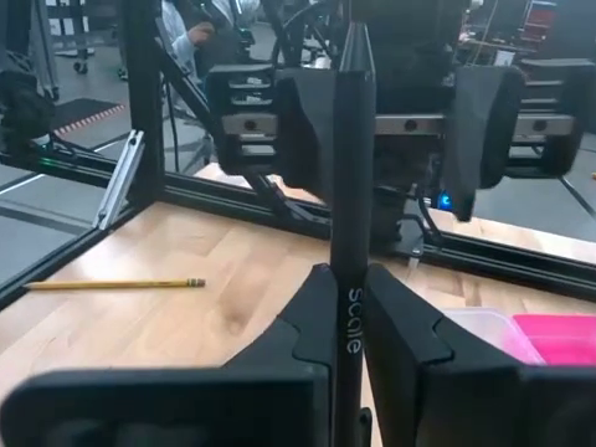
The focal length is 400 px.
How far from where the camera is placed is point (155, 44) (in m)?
0.521

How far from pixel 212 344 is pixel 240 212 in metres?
0.249

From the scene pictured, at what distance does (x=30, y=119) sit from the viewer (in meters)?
0.663

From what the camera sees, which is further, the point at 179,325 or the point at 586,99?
the point at 179,325

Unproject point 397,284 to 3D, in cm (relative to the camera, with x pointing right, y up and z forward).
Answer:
(2.3, -1.4, 9.3)

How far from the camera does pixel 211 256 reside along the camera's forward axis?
51.9cm

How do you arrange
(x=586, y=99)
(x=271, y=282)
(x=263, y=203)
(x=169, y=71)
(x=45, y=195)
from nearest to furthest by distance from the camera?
(x=586, y=99) → (x=271, y=282) → (x=169, y=71) → (x=263, y=203) → (x=45, y=195)

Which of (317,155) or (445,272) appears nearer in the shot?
(317,155)

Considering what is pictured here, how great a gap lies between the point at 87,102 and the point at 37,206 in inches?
76.96

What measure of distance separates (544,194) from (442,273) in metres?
3.248

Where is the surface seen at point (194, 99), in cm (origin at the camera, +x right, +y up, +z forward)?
(-13.9, 16.6, 54.4)

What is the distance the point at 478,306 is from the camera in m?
0.486

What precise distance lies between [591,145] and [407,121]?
524.0 centimetres

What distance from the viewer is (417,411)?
0.063 meters

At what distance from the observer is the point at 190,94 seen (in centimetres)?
54.2

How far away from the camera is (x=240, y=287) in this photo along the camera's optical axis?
473 mm

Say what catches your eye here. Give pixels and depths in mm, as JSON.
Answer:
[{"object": "black pen", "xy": [345, 148], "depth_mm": 88}]

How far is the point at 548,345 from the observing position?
43.1 cm
